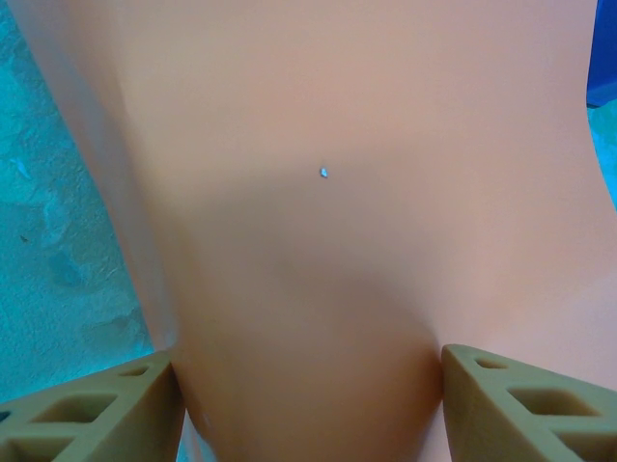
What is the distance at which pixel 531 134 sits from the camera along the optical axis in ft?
0.453

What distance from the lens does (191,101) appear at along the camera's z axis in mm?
93

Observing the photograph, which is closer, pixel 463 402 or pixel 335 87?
pixel 463 402

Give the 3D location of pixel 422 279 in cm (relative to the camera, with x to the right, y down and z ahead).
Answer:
(3.3, 1.4, 10.9)

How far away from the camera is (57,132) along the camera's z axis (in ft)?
0.342

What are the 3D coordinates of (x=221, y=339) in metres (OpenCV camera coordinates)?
(-0.020, 0.025, 0.088)

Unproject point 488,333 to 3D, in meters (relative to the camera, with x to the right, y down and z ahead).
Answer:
(0.057, 0.032, 0.119)

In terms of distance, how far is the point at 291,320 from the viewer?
9.2 cm

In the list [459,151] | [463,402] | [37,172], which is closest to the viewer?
[463,402]

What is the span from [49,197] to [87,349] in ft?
0.146

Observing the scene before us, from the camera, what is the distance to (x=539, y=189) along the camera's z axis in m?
0.137

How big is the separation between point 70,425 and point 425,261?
3.59 inches

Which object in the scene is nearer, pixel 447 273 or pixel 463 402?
pixel 463 402

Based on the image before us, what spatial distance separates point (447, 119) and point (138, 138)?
92 millimetres

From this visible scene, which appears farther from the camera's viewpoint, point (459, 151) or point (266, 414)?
point (459, 151)

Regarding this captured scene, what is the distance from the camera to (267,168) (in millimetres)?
97

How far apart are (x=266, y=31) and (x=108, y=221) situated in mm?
71

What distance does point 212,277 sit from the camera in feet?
0.292

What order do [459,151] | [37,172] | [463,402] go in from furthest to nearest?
[459,151] > [37,172] > [463,402]

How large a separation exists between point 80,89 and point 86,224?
0.123ft

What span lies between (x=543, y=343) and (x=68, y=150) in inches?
6.54

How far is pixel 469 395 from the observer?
7.7 centimetres

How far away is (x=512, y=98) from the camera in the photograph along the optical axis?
0.442 ft
